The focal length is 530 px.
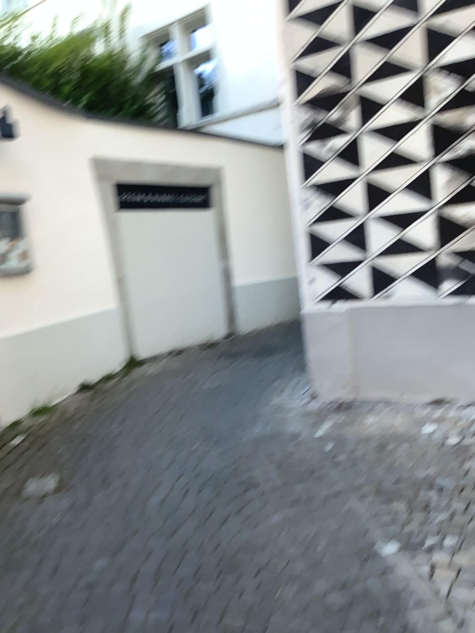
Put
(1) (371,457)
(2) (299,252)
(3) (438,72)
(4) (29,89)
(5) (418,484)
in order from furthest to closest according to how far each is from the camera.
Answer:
(4) (29,89) > (2) (299,252) > (3) (438,72) > (1) (371,457) > (5) (418,484)

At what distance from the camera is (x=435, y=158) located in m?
3.13

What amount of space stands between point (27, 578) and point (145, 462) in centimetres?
97

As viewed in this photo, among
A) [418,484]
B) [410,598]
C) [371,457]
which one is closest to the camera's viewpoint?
[410,598]

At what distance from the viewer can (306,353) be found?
12.7ft

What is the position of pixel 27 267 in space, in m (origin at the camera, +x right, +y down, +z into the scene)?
(-1.59, -0.32, 4.02)

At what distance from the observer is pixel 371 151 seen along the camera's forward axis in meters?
3.33

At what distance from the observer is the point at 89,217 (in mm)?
4977

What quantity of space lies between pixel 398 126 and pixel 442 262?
87cm

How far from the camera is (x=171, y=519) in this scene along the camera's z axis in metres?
2.34

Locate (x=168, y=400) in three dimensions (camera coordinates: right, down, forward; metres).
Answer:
(-0.51, 0.68, 3.96)

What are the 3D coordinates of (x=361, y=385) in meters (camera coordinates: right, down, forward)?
(0.85, 0.52, 3.63)

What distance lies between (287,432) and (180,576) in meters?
1.37

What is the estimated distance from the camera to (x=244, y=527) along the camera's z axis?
2.25 m

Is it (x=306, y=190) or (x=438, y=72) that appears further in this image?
(x=306, y=190)

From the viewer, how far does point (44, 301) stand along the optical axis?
13.8 feet

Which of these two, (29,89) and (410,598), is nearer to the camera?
(410,598)

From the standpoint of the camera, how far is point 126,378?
4672 millimetres

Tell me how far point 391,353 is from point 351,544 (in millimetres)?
1633

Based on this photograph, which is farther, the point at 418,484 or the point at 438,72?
the point at 438,72

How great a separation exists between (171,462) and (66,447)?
2.37 feet

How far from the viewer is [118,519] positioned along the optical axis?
2369mm

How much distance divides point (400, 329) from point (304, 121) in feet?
4.98
